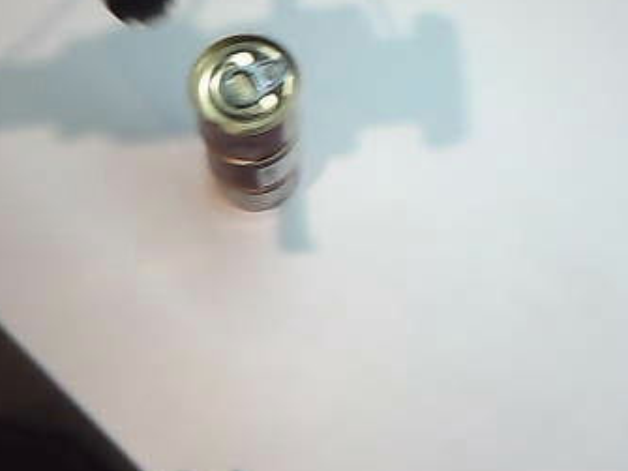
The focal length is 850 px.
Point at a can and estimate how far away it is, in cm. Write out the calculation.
Location: (246, 75)
Edge pixels: (199, 122), (297, 122)
Apparent size = 297 - 199 = 98 px
Physical size ~ 4.8 cm
Depth = focal length * physical size / apparent size = 850 * 4.8 / 98 = 41.6 cm
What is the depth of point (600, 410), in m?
0.46
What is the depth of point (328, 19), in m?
0.55
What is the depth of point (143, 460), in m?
0.45
